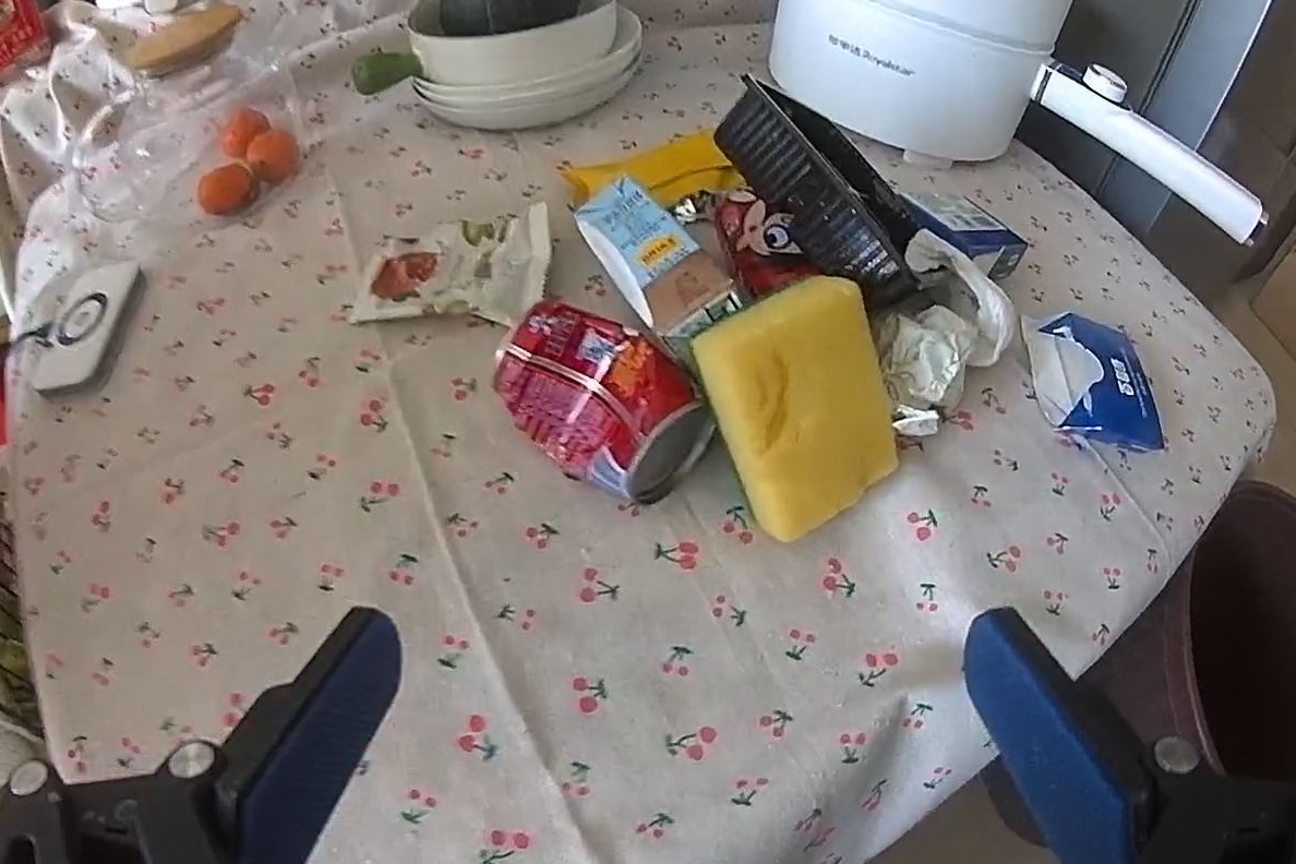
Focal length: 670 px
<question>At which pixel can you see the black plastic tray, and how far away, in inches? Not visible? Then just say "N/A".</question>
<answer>(813, 186), 10 in</answer>
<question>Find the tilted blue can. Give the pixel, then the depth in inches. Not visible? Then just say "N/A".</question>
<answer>N/A</answer>
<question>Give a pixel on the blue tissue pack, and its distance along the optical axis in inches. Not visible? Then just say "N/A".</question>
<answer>(1108, 391), 12 in</answer>
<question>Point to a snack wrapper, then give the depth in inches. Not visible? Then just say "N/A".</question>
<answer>(454, 263), 14 in</answer>
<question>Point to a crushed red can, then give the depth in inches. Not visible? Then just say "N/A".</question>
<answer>(595, 410), 10 in</answer>
